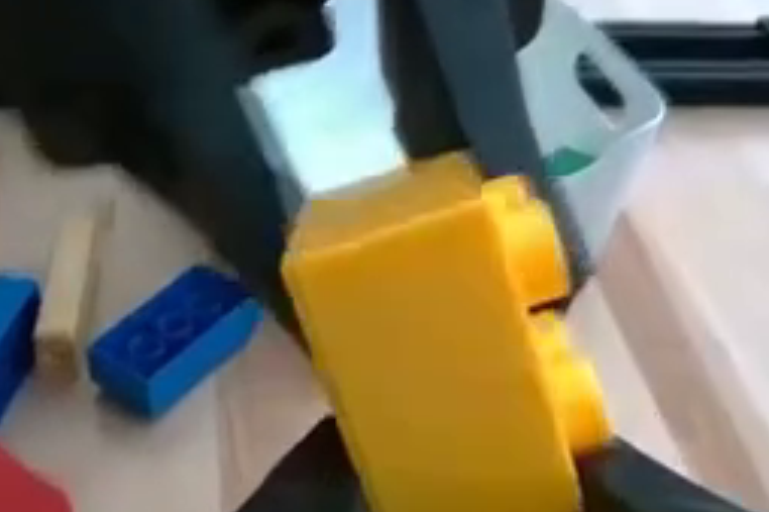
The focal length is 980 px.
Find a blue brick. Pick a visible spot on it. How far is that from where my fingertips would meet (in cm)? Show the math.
Where the fingertips would meet: pixel (474, 458), depth ≈ 10.9 cm
Blue brick: pixel (183, 334), depth ≈ 37.0 cm
Forward = object depth - fingertip depth = 37.0 - 10.9 = 26.1 cm
Right of the fingertips ≈ -8.5 cm
Down from the fingertips ≈ -0.2 cm
Total distance = √(forward² + right² + down²) = √(26.1² + (-8.5)² + (-0.2)²) = 27.4 cm
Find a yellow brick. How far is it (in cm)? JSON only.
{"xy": [425, 252], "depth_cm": 8.4}
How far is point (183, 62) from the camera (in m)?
0.12
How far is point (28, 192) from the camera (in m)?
0.47
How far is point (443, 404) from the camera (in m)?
0.09
